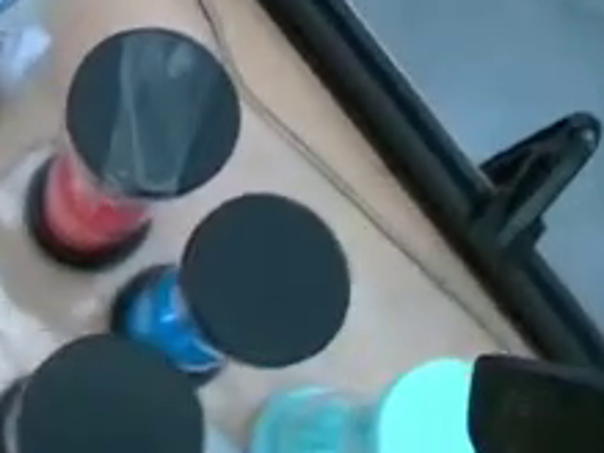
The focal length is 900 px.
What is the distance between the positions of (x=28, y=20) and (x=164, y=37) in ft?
0.242

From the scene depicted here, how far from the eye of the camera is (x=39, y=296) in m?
0.313

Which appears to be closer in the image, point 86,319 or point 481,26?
point 86,319

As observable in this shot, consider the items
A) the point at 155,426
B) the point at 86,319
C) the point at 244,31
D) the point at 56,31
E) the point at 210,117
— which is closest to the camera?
the point at 155,426

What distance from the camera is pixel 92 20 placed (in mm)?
348

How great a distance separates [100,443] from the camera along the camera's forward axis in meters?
0.208

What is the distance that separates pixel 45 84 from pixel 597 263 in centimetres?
133.4

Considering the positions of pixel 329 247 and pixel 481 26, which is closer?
pixel 329 247

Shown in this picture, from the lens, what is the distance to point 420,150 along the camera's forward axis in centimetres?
37.4

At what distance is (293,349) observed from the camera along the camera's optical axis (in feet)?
0.775

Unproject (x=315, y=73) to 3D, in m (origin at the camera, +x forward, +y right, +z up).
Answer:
(0.382, 0.004, 0.064)

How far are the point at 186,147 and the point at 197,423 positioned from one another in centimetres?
7.1

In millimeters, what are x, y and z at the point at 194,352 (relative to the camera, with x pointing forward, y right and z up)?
(303, -37, -42)

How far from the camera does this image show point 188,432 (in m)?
0.218

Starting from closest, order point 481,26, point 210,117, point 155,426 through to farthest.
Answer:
1. point 155,426
2. point 210,117
3. point 481,26

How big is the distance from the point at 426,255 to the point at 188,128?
0.558ft

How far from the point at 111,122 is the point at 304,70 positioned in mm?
163

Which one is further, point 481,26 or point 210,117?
point 481,26

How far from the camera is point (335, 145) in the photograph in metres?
0.377

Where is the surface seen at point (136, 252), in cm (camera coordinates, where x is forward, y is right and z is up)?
(32.9, -6.2, -1.0)

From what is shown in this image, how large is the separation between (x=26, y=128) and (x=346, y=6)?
5.48 inches

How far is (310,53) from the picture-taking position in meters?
0.383

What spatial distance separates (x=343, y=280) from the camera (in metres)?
0.247
